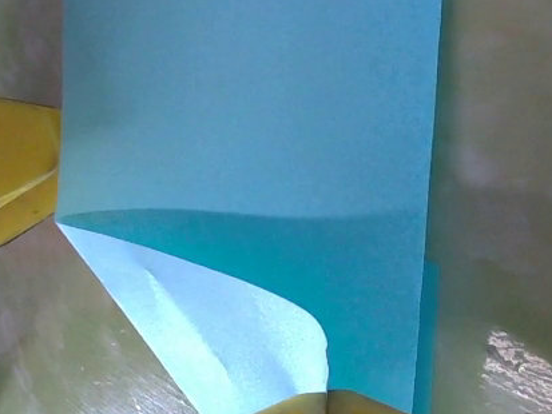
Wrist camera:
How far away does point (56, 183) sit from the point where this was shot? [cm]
18.3
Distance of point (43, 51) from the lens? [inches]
8.6
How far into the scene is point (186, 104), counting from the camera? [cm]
15.5
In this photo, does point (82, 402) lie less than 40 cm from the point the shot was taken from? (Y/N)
Y
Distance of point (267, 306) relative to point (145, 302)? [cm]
5.9
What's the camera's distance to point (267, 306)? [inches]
5.8
